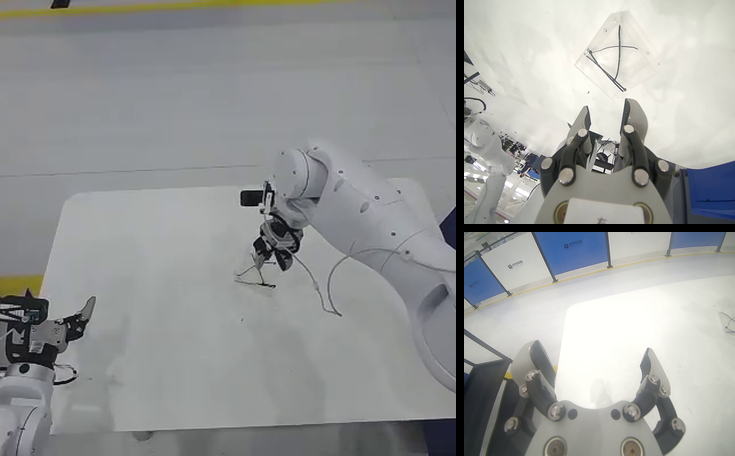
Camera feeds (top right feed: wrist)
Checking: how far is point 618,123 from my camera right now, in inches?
The depth is 12.4in.

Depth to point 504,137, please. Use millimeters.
About 3696mm.

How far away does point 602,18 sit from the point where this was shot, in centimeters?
Around 14.3cm.

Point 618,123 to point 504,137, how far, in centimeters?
I'd say 536.9cm.

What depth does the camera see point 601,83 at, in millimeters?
The depth is 228mm.

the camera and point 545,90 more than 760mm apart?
No.

